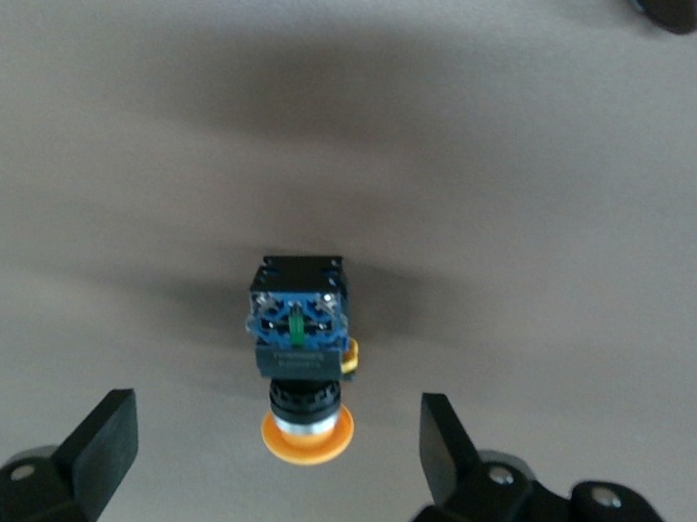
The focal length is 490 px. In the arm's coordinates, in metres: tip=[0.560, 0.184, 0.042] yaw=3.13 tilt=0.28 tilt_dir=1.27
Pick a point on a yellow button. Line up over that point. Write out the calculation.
Yellow button: pixel (302, 357)
Going straight down, the gripper lands at: (289, 367)
Offset right in the picture ≈ 0.005 m
Offset up in the picture ≈ 0.005 m
Picture right, in the arm's axes = (cos(yaw), sin(yaw)) = (cos(3.13), sin(3.13)) = (-1.000, 0.012)
Picture up, in the arm's axes = (-sin(yaw), cos(yaw)) = (-0.012, -1.000)
Move = offset right × picture right + offset up × picture up = 0.005 × (-1.000, 0.012) + 0.005 × (-0.012, -1.000) = (-0.005, -0.005) m
New position = tip + move = (0.560, 0.184) + (-0.005, -0.005) = (0.555, 0.179) m
Length of the move = √((-0.005)² + (-0.005)²) = 0.007 m
Lined up before moving (within 0.02 m)? 0.007 < 0.02, so yes
